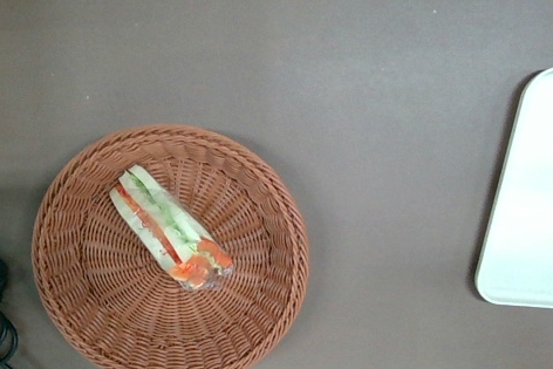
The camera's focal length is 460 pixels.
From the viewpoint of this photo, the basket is 52.9 centimeters away.
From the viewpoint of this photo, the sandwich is 43.1 centimeters away.
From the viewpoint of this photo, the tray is 50.8 centimeters away.
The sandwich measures 5.3 centimeters across.
